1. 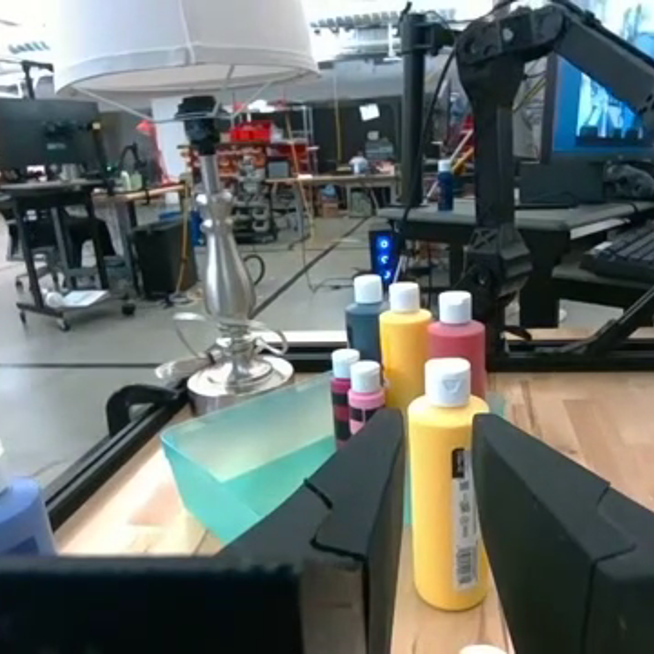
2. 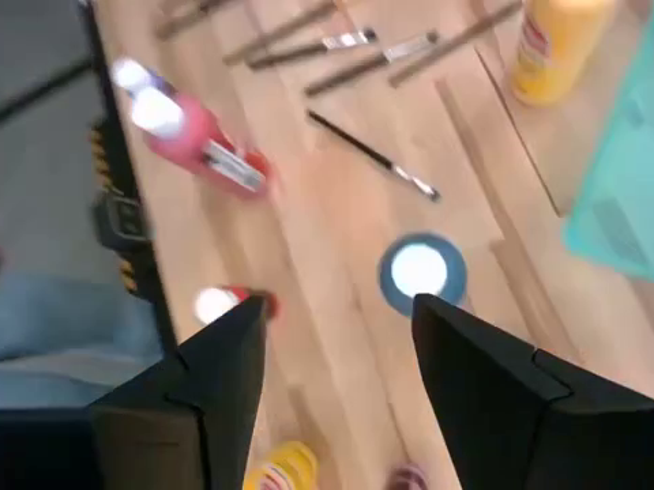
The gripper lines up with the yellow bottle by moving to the right.
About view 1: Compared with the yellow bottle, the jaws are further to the left in the image.
